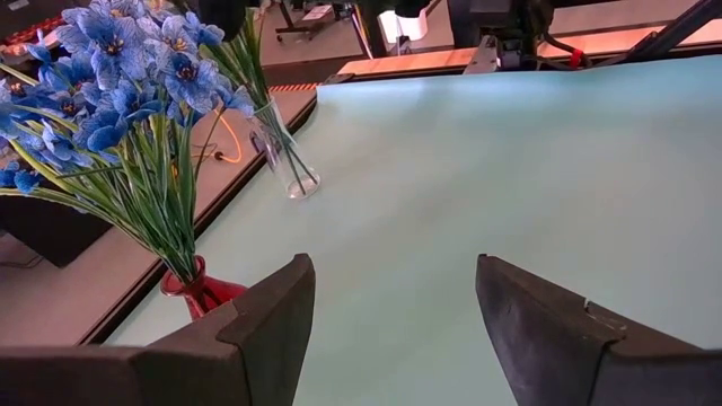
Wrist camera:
Operator: Would someone who claims the red vase lies right of the image centre be mistaken?
A: no
B: yes
Robot: B
Operator: If you push the red vase sideways from its right side, as seen from the camera, does it move toward the gripper or away from the gripper?
A: toward the gripper
B: away from the gripper
Robot: B
Operator: If you scatter-plot the objects' pixel coordinates on matplotlib's default y-up axes without inverting them, which of the red vase or the blue flower at (114, 33) is plotted higher?
A: the blue flower
B: the red vase
Robot: B
Operator: If objects were handed over in order from the top of the image to the bottom, which of the red vase or the blue flower at (114, 33) would be handed over last?
A: the red vase
B: the blue flower
Robot: A
Operator: First claim: the blue flower at (114, 33) is closer to the camera than the red vase. Second claim: the red vase is closer to the camera than the blue flower at (114, 33). Which should be rejected, the first claim or the second claim?
A: the first claim
B: the second claim
Robot: B
